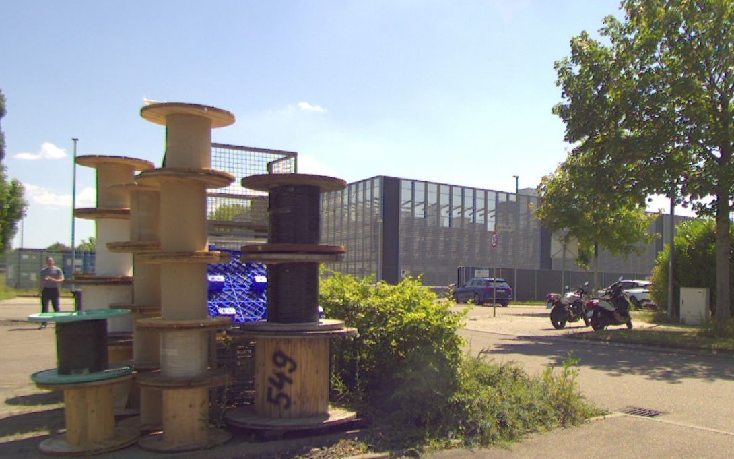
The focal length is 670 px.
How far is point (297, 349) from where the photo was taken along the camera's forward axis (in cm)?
615

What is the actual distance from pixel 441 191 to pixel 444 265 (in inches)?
226

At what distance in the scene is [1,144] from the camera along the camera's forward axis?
18.6 metres

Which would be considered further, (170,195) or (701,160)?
(701,160)

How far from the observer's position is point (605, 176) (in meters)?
16.1

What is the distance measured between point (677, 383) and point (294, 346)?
6055mm

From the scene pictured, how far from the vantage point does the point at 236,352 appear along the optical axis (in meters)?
7.63

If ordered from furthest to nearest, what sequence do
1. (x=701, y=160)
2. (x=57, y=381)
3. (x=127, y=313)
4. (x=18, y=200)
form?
(x=18, y=200) → (x=701, y=160) → (x=127, y=313) → (x=57, y=381)

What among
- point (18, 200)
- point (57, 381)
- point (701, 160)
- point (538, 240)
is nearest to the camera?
point (57, 381)

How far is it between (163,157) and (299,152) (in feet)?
7.53

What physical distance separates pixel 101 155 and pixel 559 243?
22.3 m

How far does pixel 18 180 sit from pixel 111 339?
29274 mm

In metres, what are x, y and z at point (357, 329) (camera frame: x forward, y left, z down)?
(7.30, 0.09, 1.05)

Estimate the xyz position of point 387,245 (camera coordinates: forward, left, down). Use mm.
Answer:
(51294, -1680, 1162)

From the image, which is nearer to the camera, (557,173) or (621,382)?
(621,382)

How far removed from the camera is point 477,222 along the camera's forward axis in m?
55.6

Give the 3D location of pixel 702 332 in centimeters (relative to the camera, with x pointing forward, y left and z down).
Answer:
(1525, -799, 235)

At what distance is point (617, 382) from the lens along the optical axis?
30.5ft

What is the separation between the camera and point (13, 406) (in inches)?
293

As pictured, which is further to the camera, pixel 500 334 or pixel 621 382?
pixel 500 334

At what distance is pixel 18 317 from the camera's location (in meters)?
19.9

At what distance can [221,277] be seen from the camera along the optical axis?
23.4 ft

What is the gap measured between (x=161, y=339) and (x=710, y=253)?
59.8ft
